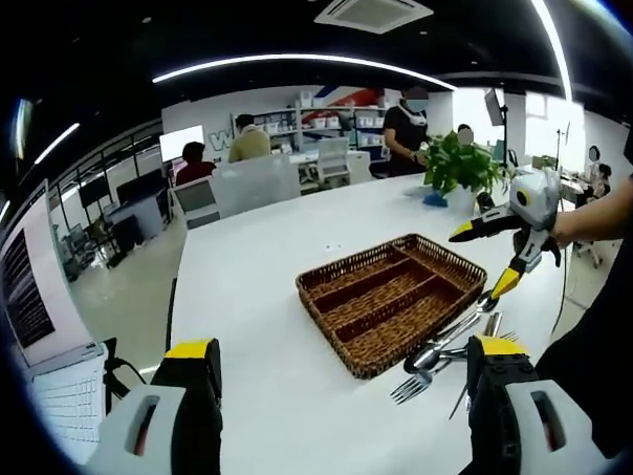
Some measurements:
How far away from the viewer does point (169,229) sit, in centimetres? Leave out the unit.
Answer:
347.1
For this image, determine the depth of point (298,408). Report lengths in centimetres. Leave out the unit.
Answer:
24.1
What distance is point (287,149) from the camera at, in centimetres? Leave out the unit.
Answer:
433.3
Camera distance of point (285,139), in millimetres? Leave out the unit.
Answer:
4361
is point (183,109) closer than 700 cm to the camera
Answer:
yes
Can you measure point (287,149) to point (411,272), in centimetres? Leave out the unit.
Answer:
438.8
